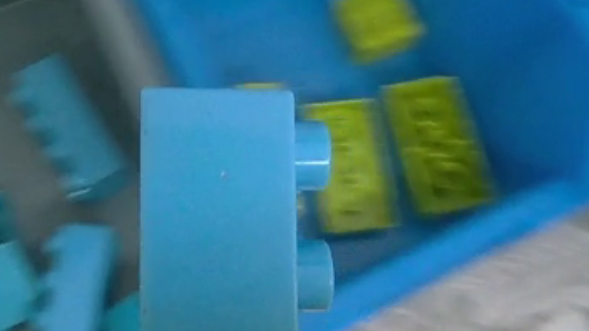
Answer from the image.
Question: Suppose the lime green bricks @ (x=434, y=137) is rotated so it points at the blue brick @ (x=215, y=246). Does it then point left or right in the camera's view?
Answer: Left

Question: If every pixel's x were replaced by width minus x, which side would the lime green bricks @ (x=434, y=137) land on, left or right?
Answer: Left

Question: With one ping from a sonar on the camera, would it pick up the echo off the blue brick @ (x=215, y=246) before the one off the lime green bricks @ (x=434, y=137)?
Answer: Yes

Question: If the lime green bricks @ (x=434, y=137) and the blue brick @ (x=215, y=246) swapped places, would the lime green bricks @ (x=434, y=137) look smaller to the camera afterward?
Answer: No

